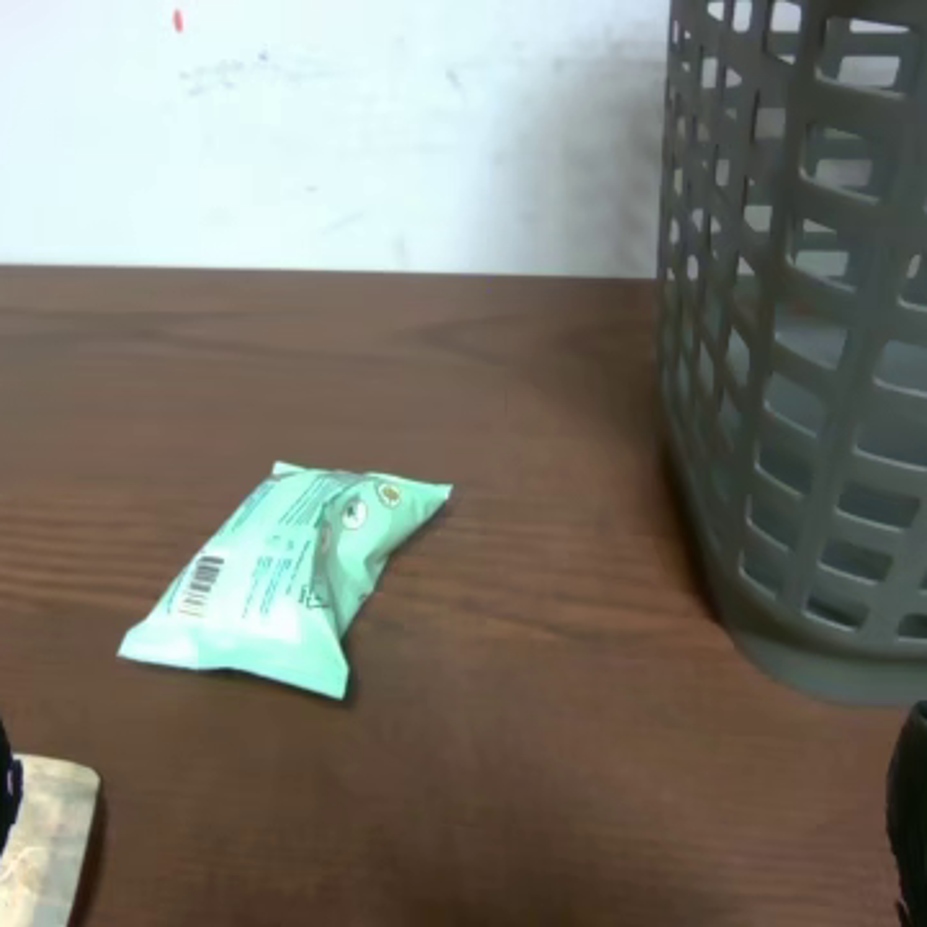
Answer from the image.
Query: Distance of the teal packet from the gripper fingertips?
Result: About 0.205 m
